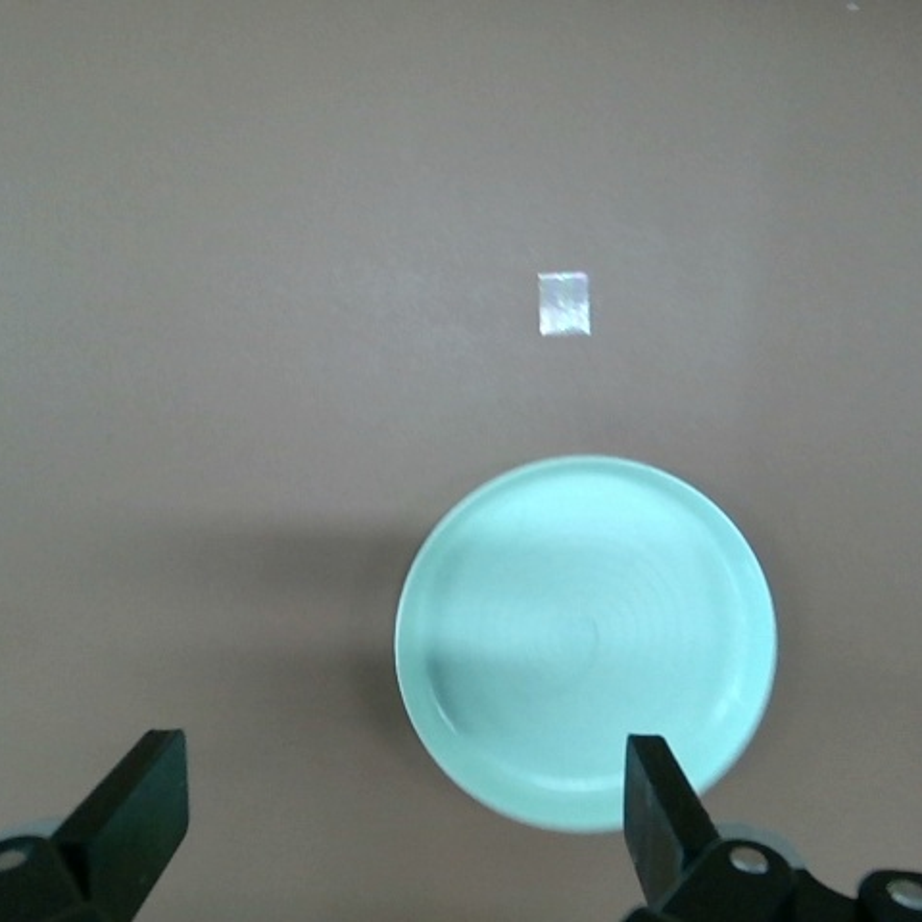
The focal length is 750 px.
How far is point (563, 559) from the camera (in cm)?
37.0
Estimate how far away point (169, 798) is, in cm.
14.2
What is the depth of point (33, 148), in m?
0.361
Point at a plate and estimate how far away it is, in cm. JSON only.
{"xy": [584, 606], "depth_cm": 37.2}
